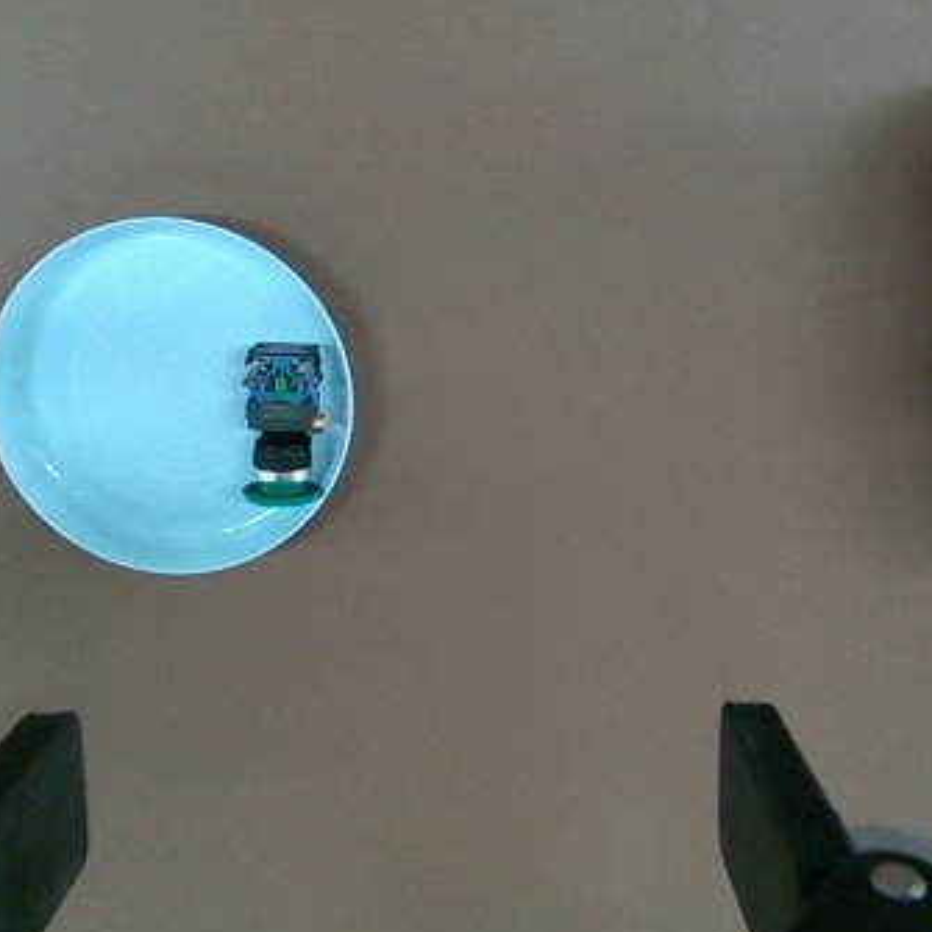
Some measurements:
Determine if the end effector, advanced 80 cm along its pointing direction, would still be short of the light blue plate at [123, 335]. Return a boolean. Answer: false
Compared with the jaws, is the light blue plate on the left or the right? Answer: left
How big a vertical shift, in the end effector's frame, aims the gripper at the light blue plate? Answer: 2 cm up
